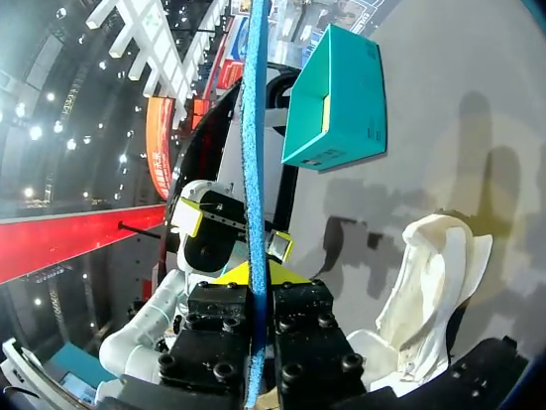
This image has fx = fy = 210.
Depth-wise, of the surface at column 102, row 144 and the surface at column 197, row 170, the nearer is the surface at column 197, row 170.
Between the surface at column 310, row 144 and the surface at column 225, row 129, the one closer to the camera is the surface at column 310, row 144.
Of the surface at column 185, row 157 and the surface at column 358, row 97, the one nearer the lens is the surface at column 358, row 97.
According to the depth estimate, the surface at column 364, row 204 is 44 cm from the camera.
